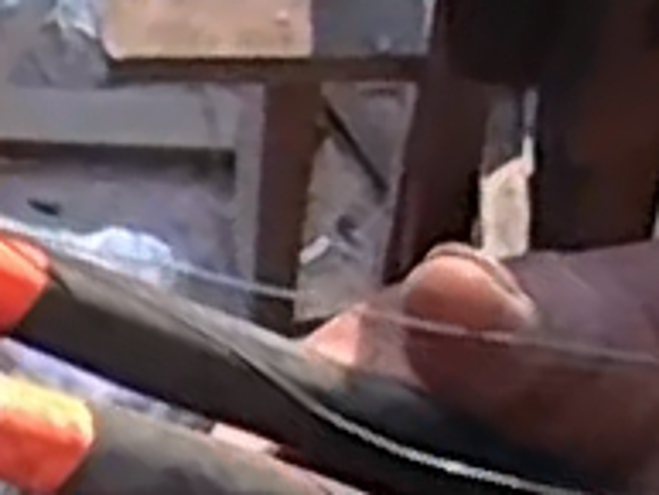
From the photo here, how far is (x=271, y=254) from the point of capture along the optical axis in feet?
8.940

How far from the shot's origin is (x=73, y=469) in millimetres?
282

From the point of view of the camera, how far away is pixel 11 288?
30.0cm

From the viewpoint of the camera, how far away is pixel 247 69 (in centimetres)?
164.7

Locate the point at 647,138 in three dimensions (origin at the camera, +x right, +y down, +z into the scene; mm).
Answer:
(102, -35, 662)

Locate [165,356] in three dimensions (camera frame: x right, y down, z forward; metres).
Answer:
(-0.026, 0.017, 0.313)

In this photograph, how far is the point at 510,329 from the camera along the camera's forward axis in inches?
11.97

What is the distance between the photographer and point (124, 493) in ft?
0.939

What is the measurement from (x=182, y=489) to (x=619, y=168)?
1.361 feet

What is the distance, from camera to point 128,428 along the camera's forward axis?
286 millimetres

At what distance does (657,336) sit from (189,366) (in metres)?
0.114

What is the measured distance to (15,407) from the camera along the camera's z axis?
0.278 metres

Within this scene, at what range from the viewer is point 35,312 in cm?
30.7

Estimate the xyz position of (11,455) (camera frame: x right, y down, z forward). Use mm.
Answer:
(-45, 29, 278)
